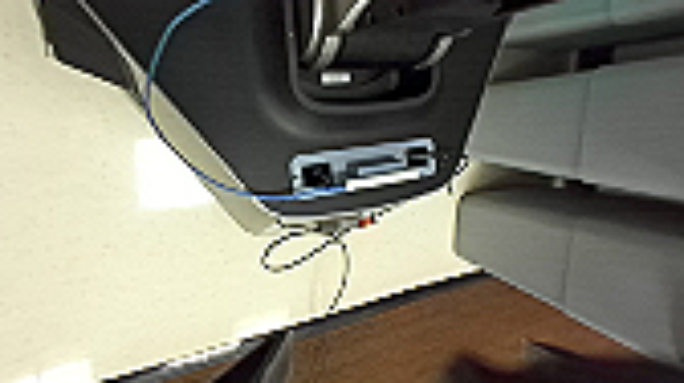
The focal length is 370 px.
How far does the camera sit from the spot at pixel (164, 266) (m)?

Roughly 0.758m.

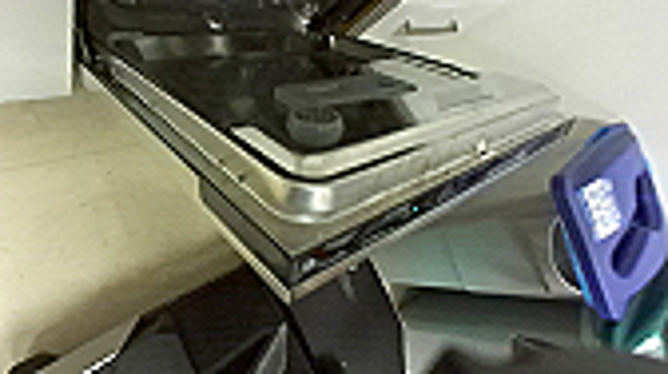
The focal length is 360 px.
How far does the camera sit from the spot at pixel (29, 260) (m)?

Roughly 0.717m.

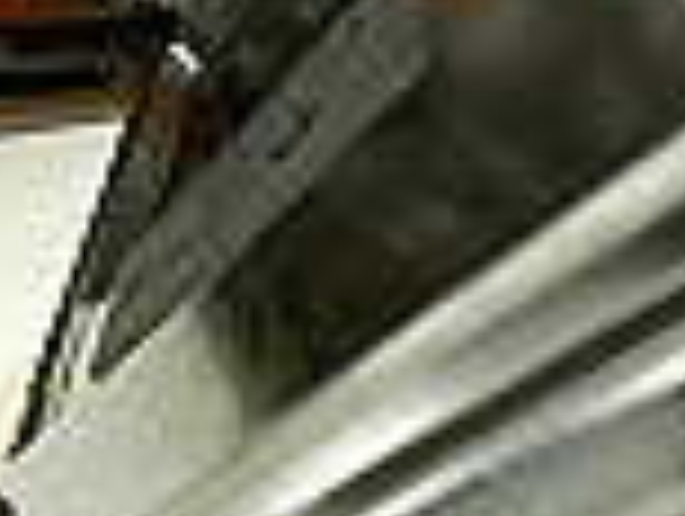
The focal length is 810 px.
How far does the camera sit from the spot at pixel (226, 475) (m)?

Roughly 0.238m.

